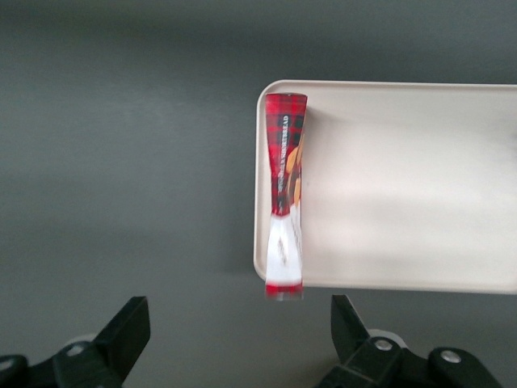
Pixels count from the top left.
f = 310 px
With respect to the gripper tips, the lateral displacement of the red cookie box at (284,186) is 36 millimetres to the right.
Counting only the direction the gripper points, the red cookie box at (284,186) is ahead of the jaw tips by 149 millimetres.
The side-to-side move that centers the gripper on the tray at (404,186) is 197 millimetres to the right.
